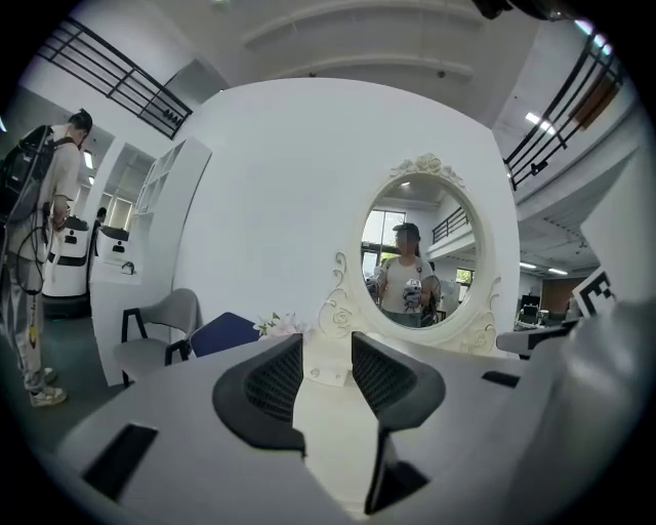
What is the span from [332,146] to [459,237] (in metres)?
0.692

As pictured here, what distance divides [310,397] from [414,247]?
1.909ft

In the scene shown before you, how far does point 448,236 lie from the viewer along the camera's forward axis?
490 mm

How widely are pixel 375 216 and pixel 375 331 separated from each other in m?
0.414

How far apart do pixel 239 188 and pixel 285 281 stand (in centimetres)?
63.9

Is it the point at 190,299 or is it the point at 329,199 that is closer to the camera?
the point at 329,199

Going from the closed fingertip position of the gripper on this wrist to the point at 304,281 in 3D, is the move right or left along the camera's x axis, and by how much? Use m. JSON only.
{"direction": "left", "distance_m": 0.093}

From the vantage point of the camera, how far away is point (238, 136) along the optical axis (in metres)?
0.917

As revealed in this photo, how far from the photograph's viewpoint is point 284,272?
0.636m

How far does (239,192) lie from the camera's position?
79.0 cm

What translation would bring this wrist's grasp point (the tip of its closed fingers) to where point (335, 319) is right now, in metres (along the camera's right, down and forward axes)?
(0.024, 0.147, 0.399)

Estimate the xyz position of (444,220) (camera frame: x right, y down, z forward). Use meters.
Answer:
(0.449, -0.152, 0.498)

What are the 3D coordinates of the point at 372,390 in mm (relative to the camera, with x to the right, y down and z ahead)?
(29, 82, 79)

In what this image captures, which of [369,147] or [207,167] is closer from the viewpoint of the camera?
[369,147]

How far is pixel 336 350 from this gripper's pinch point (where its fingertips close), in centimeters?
42.5

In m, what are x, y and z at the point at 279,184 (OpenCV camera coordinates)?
(-0.234, -0.383, 0.710)

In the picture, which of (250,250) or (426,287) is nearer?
(426,287)

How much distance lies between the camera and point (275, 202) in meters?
0.699

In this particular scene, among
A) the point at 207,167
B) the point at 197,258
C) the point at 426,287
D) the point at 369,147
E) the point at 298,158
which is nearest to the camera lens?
the point at 426,287

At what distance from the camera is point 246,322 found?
2.091ft

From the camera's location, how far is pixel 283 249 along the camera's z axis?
2.137 feet

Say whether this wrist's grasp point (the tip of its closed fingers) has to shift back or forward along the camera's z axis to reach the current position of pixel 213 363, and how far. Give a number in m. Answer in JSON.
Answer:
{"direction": "back", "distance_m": 0.049}

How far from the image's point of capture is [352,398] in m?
0.342

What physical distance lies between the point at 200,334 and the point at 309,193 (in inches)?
33.46

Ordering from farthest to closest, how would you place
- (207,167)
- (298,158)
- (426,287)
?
(207,167), (298,158), (426,287)

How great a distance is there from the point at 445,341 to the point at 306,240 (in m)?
0.635

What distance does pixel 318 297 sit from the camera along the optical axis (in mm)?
584
